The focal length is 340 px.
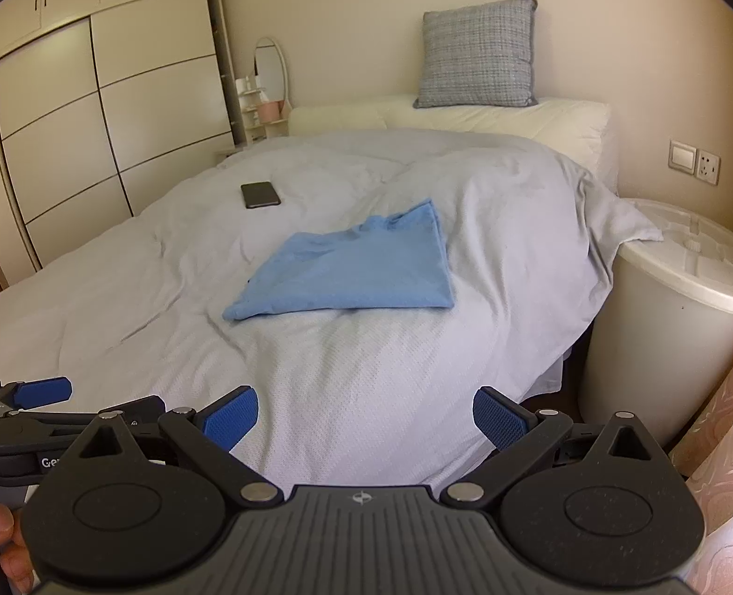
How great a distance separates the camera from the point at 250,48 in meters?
1.697

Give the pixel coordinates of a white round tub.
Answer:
(665,316)

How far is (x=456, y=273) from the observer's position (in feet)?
1.482

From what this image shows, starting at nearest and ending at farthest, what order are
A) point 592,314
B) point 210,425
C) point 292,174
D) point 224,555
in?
point 224,555 → point 210,425 → point 592,314 → point 292,174

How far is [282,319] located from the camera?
0.404 meters

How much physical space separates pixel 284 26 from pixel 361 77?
27.85 inches

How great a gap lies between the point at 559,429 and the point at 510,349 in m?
0.386

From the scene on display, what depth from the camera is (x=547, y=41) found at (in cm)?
70.5

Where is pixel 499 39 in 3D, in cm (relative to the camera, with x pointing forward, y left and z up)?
(72.0, -37.9, 73.8)

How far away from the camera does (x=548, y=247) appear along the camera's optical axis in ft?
1.631

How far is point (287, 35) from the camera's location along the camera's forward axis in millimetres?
1442

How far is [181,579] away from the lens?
1.21 inches

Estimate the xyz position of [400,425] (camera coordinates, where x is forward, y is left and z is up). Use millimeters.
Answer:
(318, -33, -124)

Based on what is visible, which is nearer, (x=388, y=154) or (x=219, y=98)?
(x=388, y=154)

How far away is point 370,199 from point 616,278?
1.686ft

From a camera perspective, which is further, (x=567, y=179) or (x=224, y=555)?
(x=567, y=179)

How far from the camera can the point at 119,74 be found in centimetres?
135.1

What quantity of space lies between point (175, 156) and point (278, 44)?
97.1 cm
